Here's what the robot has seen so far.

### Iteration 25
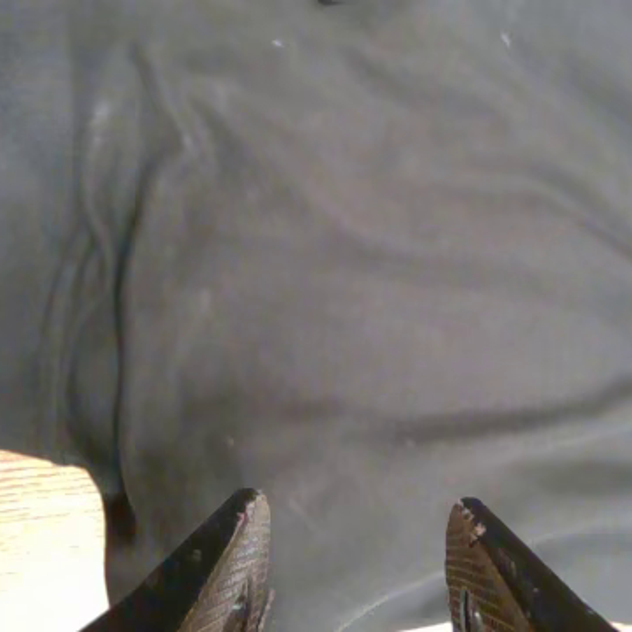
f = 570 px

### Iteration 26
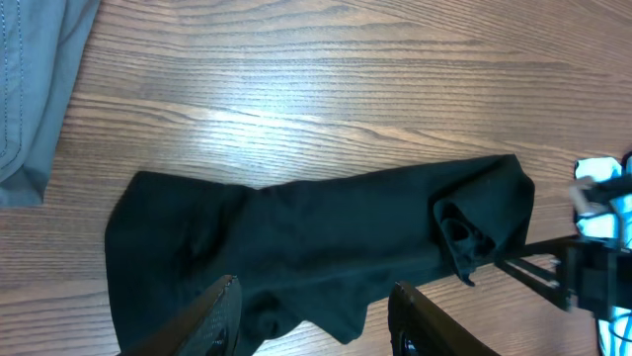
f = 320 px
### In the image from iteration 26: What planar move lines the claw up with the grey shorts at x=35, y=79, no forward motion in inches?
Shift 6.7 in left and 1.6 in up.

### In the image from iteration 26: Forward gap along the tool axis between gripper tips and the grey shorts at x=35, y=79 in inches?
5.0 in.

